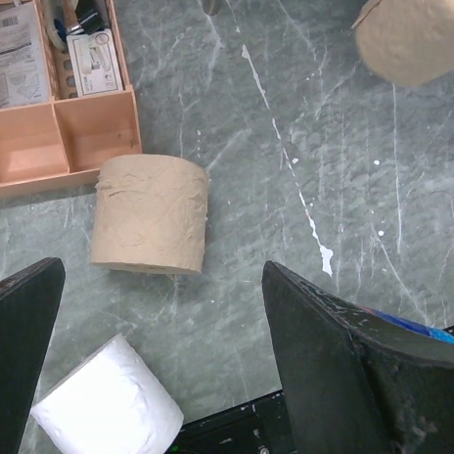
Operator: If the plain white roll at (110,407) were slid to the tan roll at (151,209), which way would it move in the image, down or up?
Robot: up
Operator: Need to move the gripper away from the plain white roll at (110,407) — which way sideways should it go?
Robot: right
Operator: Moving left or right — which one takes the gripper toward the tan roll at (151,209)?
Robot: left
